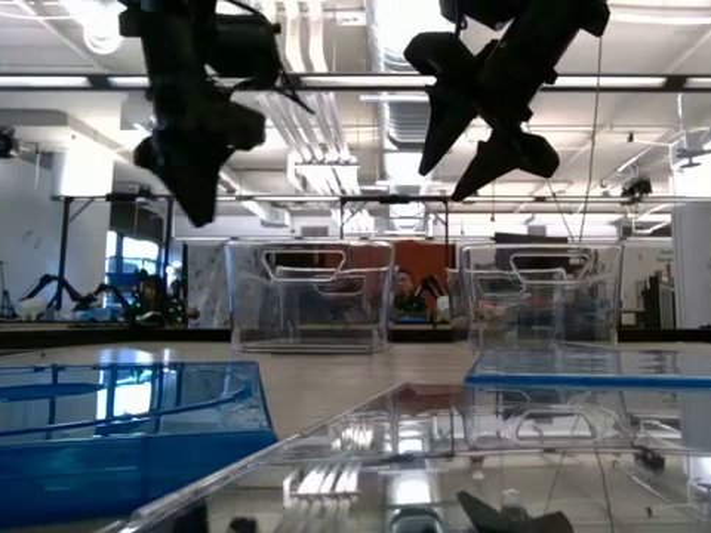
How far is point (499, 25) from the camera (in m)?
0.47
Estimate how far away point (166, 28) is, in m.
0.47
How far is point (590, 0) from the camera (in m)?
0.43
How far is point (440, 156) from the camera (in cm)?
43.2
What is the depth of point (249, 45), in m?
0.51
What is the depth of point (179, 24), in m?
0.48
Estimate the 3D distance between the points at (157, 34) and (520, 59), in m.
0.35
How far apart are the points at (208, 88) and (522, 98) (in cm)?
31.8
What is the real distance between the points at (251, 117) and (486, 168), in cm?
22.7
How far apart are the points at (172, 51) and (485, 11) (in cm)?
30.5
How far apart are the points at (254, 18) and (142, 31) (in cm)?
11.6
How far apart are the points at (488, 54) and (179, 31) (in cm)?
30.5
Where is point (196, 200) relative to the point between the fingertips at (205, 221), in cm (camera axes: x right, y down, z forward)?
-0.1, -1.9, -2.0
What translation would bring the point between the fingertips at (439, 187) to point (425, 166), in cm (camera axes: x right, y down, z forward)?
-1.4, -1.5, -2.1
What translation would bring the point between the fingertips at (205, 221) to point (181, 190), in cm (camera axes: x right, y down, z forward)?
-2.5, -3.3, 0.0
